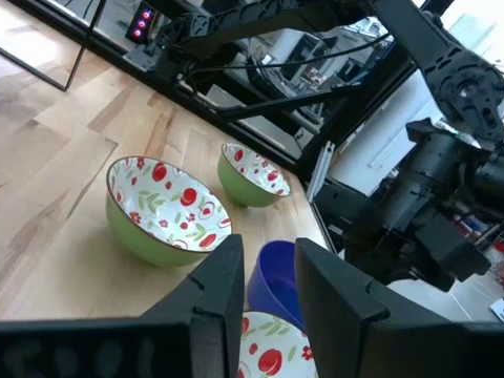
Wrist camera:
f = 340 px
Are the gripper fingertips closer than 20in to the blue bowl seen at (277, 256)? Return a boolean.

true

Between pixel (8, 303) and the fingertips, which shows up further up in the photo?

the fingertips

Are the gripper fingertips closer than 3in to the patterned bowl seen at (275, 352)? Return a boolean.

false

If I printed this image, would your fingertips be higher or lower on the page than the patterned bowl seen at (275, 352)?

higher

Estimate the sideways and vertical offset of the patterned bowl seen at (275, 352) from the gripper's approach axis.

right: 0.6in, down: 5.6in

